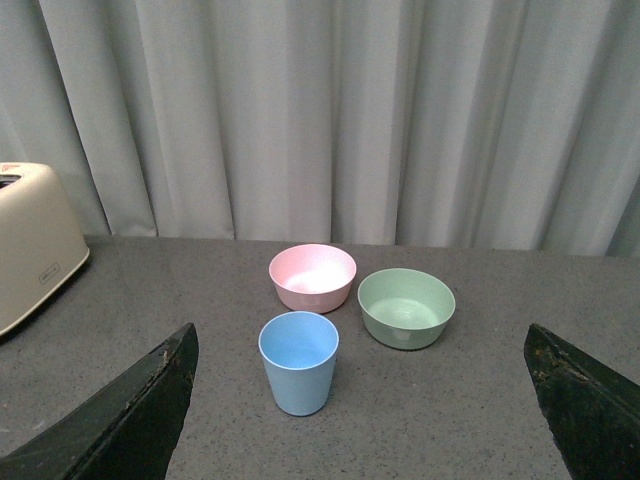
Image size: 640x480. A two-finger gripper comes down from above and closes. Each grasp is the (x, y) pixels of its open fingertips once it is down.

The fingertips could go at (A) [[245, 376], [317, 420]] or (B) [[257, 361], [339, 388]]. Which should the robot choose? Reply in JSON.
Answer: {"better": "B", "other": "slips"}

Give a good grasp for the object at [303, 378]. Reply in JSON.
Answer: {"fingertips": [[254, 370], [338, 389]]}

